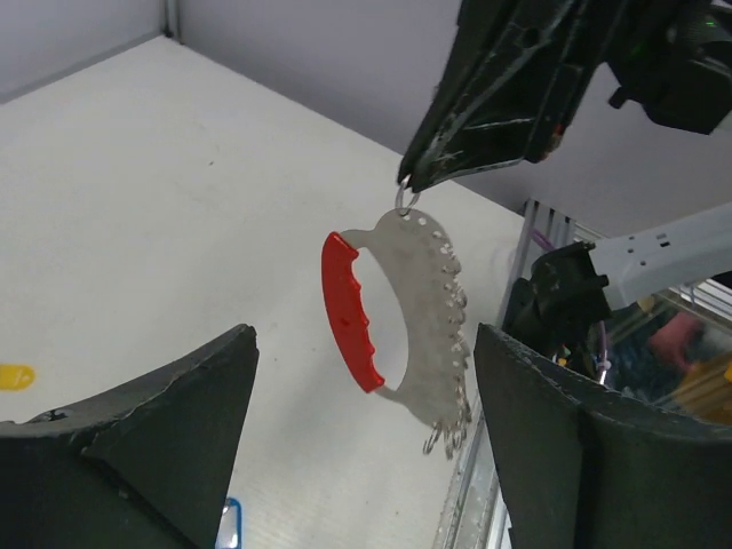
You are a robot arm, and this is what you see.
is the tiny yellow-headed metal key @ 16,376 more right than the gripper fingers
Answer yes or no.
No.
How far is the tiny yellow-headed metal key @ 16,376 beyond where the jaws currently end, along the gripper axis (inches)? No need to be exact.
4 in.
